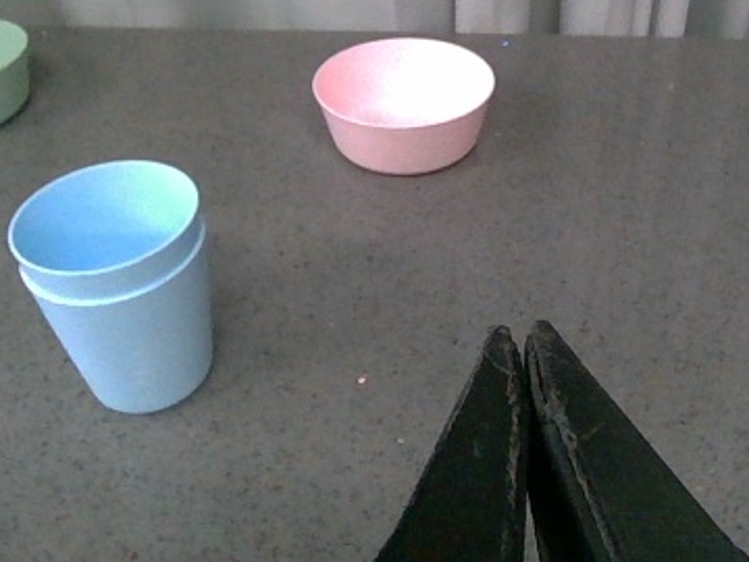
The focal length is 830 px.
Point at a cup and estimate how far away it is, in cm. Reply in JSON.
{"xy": [107, 242], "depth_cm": 38.6}
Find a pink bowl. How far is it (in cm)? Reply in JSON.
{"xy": [402, 103], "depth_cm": 60.4}
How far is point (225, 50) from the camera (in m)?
0.70
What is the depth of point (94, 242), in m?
0.38
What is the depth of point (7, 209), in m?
0.51
